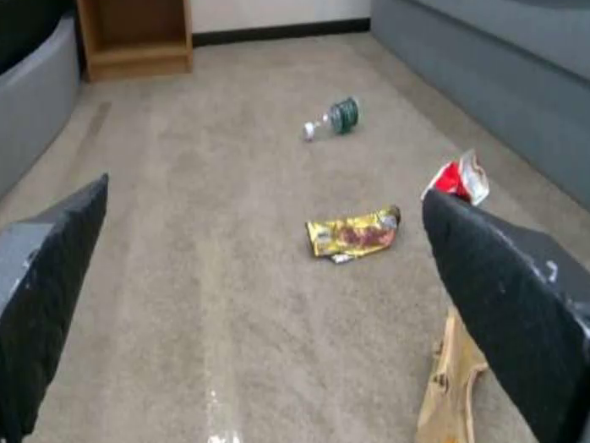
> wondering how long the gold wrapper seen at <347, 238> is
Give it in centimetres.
16.5 centimetres, roughly.
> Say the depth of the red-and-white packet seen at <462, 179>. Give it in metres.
Around 0.837 metres.
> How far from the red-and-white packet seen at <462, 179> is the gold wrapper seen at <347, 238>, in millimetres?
About 277 millimetres, straight-line.
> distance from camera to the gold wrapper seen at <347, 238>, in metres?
Looks like 0.763 metres.
